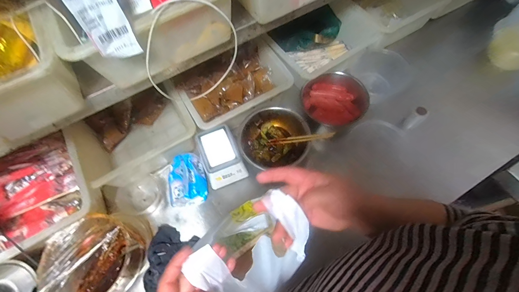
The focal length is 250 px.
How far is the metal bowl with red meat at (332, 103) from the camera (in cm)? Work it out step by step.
Endpoints: (300, 99), (369, 99)
True size ≈ 19.0 cm
Apparent size = 369 − 300 = 69 px
Depth = focal length × true size ÷ apparent size = 250 × 19.0 ÷ 69 = 68.8 cm
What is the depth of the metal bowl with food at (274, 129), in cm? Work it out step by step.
Endpoints: (238, 142), (309, 142)
True size ≈ 18.9 cm
Apparent size = 309 − 238 = 71 px
Depth = focal length × true size ÷ apparent size = 250 × 18.9 ÷ 71 = 66.5 cm
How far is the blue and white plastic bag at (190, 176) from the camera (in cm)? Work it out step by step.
Endpoints: (188, 152), (188, 205)
True size ≈ 13.4 cm
Apparent size = 205 − 152 = 53 px
Depth = focal length × true size ÷ apparent size = 250 × 13.4 ÷ 53 = 63.2 cm
